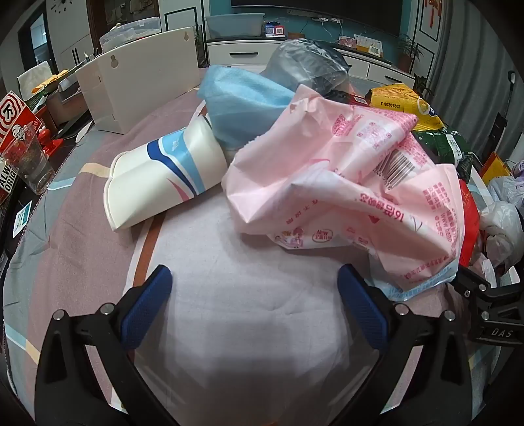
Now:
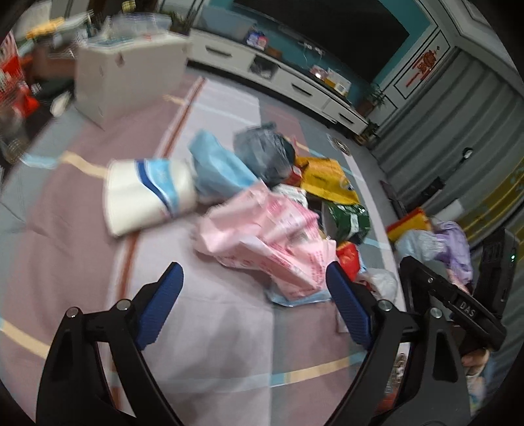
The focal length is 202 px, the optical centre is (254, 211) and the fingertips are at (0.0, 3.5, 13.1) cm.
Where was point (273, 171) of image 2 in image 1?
[321, 82]
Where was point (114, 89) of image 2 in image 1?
[118, 90]
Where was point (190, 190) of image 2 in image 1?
[210, 145]
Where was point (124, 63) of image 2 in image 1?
[117, 61]
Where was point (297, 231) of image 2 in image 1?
[393, 153]
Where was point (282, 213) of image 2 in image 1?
[357, 124]
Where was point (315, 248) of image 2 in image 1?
[431, 180]
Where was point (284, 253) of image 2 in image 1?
[383, 199]
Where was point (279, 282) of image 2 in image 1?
[385, 259]
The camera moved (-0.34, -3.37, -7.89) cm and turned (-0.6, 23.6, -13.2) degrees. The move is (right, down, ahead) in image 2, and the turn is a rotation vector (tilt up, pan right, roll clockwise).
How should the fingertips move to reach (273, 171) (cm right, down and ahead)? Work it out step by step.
Same point in image 1: (321, 82)
Lens distortion: too large to triangulate
Depth by eye ≈ 18.8 cm
Right of the camera = (x - centre x) * depth / focal length = (273 - 254) * 18.8 / 202 = 1.8 cm
Down from the camera = (y - centre y) * depth / focal length = (171 - 211) * 18.8 / 202 = -3.7 cm
Offset = (right, down, depth) - fingertips = (1.8, -3.7, 18.8) - (0.0, 3.5, 13.1) = (1.8, -7.2, 5.7) cm
Would the fingertips close on that exact spot? no
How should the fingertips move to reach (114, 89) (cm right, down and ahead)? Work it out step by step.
Same point in image 1: (118, 90)
Lens distortion: significant, but it mostly cancels in the depth
Without the rotation = (118, 90) rotated by (0.6, -23.6, 13.2) degrees = (-5, -26)
Shift in x = -5 - 114 = -119 px
Pixels from centre = -5 - 254 = -259 px
Depth = (focal length * move right - pixels from centre * move ahead) / shift = (202 * (-0.34) - (-259) * (-7.89)) / (-119) = (-68.68 - 2043.51) / (-119) = -2112.19 / (-119) = 17.7 cm
Right of the camera ≈ -18.1 cm
Down from the camera ≈ -15.8 cm
Offset = (right, down, depth) - fingertips = (-18.1, -15.8, 17.7) - (0.0, 3.5, 13.1) = (-18.1, -19.3, 4.6) cm
Would the fingertips close on that exact spot? no
